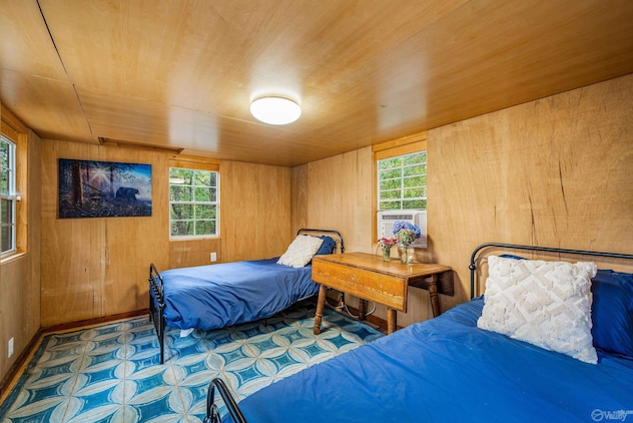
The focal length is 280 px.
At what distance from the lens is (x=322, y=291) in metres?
3.11

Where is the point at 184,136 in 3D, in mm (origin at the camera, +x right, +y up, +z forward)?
(-1439, 815, 3074)

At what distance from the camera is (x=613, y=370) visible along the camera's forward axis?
130cm

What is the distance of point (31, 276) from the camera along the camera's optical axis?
2835 mm

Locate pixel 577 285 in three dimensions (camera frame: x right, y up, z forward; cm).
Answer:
(139, -39, 152)

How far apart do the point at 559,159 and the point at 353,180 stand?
6.86 feet

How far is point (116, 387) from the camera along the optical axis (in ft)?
6.93

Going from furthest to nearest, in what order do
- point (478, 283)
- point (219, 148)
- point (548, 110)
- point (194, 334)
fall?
point (219, 148) → point (194, 334) → point (478, 283) → point (548, 110)

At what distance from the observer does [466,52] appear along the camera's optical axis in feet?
4.79

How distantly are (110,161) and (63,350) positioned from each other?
2096mm

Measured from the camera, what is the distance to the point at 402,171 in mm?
3167

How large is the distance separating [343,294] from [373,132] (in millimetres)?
2090

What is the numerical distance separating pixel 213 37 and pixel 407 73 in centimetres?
108

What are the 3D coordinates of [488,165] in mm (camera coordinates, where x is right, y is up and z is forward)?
(1434, 381, 2371)

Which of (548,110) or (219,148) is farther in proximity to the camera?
(219,148)

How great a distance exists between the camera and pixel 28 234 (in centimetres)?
272

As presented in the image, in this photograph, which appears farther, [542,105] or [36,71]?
[542,105]

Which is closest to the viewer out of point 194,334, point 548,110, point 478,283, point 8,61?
point 8,61

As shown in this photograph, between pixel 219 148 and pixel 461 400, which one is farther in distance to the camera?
pixel 219 148

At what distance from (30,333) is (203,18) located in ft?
11.3

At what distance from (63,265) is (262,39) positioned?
3.54 m

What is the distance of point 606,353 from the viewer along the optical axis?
1451 mm

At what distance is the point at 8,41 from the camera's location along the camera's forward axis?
1.34 meters
